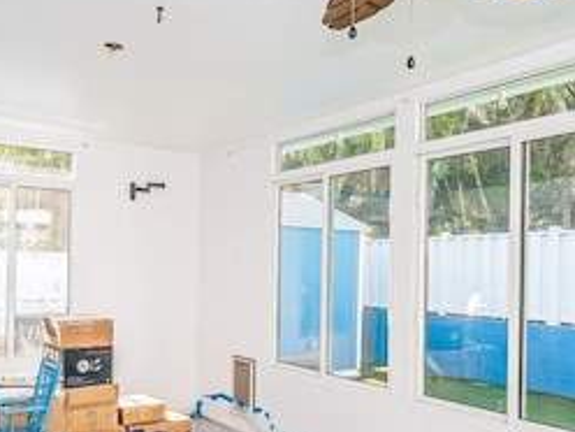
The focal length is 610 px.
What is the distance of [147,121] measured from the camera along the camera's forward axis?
185 inches

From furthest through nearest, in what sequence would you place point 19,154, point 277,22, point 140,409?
point 19,154, point 140,409, point 277,22

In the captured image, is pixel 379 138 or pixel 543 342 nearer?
pixel 543 342

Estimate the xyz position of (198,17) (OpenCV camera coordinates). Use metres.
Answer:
(-0.41, -0.87, 2.85)

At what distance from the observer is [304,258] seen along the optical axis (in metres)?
4.80

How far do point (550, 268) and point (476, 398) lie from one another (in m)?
0.81

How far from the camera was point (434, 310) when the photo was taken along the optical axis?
144 inches

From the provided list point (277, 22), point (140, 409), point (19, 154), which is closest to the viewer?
point (277, 22)

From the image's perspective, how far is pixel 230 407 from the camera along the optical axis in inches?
204

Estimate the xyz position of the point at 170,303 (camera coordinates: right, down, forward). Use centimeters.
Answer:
(-112, 84, 562)

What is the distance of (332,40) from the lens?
313 centimetres

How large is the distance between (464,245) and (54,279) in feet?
10.8

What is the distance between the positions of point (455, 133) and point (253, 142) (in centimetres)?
204

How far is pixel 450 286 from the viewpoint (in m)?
3.59

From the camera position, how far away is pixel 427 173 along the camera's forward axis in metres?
3.79

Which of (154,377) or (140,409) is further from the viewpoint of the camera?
(154,377)

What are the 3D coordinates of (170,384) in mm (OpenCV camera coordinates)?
(-1117, 1602, 5530)

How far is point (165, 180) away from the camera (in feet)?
18.7

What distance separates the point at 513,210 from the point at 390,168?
91 cm

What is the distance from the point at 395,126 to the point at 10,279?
10.3 ft

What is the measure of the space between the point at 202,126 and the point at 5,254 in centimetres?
187

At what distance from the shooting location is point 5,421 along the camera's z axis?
313 cm
